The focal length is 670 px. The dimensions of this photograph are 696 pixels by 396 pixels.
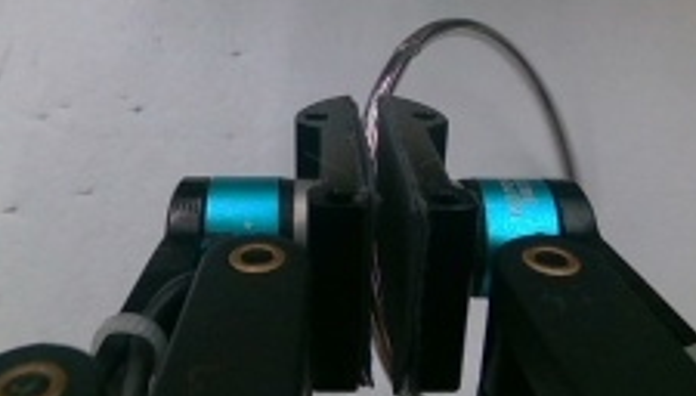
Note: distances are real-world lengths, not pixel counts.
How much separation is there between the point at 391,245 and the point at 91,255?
3.90 inches

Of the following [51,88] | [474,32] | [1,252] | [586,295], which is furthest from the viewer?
[474,32]

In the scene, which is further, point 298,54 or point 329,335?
point 298,54

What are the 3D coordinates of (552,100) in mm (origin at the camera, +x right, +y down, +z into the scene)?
(59, -29, 197)

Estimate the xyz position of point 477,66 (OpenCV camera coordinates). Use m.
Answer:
(0.038, -0.039, 0.200)

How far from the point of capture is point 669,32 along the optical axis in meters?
0.212

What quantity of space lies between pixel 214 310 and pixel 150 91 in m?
0.136

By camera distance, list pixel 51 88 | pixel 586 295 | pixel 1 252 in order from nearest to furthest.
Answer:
pixel 586 295 < pixel 1 252 < pixel 51 88

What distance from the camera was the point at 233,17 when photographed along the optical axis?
20.1cm

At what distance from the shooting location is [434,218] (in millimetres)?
82

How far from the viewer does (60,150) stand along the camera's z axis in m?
0.177

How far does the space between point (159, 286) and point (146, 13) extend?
0.144m

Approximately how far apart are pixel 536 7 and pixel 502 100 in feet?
0.128

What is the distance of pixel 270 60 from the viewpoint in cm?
19.5

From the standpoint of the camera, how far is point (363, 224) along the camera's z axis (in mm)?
85

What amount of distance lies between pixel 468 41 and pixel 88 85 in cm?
11.4

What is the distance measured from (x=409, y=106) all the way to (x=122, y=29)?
0.117m

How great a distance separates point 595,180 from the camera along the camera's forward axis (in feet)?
0.611

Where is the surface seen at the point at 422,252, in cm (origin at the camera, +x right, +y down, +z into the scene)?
(0.9, 0.6, 8.4)

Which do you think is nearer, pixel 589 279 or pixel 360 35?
pixel 589 279

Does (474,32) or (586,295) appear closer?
(586,295)

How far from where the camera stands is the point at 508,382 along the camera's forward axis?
0.075 m

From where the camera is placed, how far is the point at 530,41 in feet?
0.676
